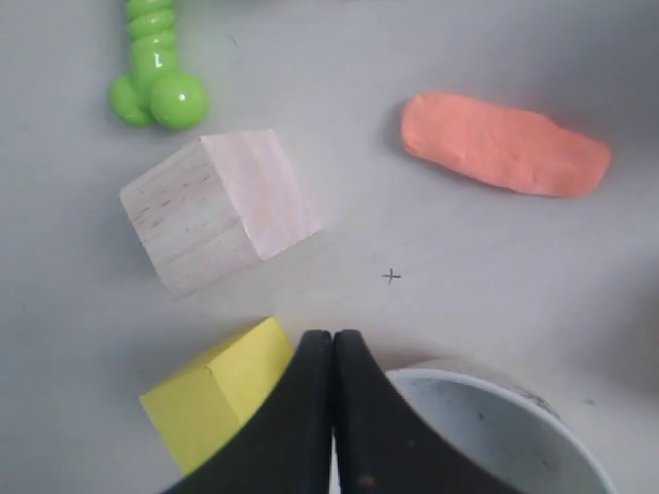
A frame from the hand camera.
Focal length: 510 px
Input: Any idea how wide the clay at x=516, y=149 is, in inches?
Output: Just about 1.2 inches.
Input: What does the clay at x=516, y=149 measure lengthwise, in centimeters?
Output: I'd guess 8.3 centimeters.
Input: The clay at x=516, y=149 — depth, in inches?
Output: Its depth is about 8.1 inches.
